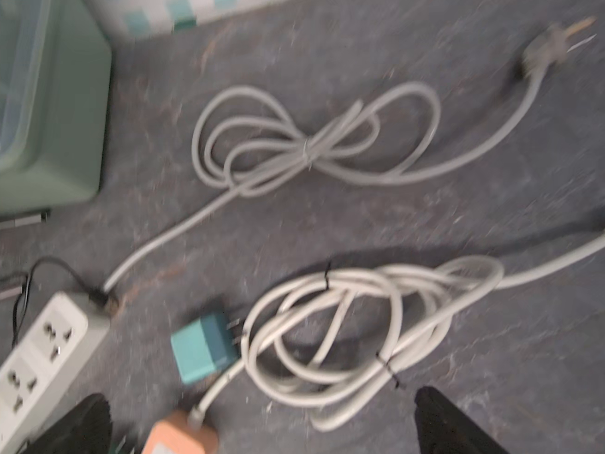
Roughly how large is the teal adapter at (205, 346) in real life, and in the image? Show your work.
Real size ≈ 5.2 cm
Edges: (174, 358), (233, 336)
Apparent size = √((233 - 174)² + (358 - 336)²) = 63 px
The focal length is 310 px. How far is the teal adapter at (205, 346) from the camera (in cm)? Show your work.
Depth = focal length × real size / apparent size = 310 × 5.2 / 63 = 25.6 cm
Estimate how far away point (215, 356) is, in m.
0.25
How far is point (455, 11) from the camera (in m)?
0.32
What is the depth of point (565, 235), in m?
0.25
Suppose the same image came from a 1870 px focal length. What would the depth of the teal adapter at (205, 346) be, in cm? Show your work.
Depth = focal length × real size / apparent size = 1870 × 5.2 / 63 = 154.3 cm
